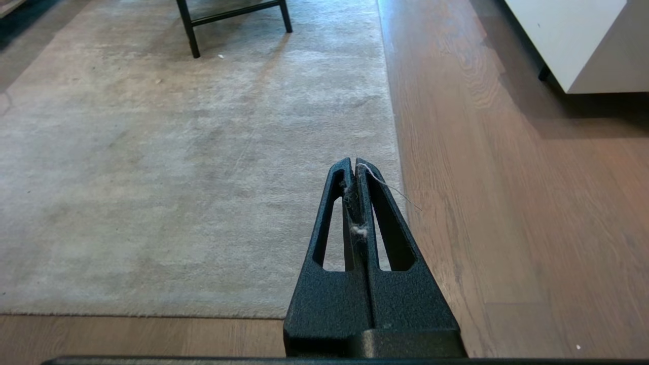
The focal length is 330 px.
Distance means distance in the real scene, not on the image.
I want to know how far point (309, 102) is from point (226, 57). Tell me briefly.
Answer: The straight-line distance between point (309, 102) and point (226, 57) is 44.8 cm.
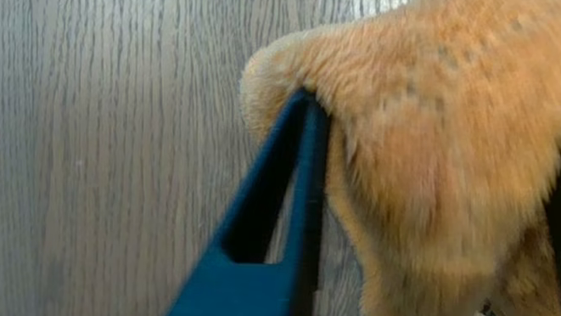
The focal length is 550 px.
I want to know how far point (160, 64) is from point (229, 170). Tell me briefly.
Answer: The straight-line distance between point (160, 64) and point (229, 170) is 10.0 cm.
